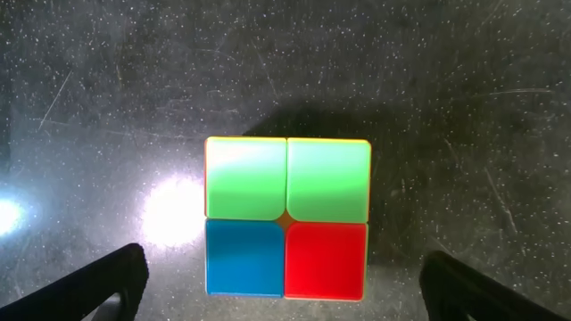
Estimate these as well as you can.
fingers -> the puzzle cube near (x=287, y=217): lateral, vertical, depth?
0.0 inches right / 0.7 inches up / 0.1 inches back
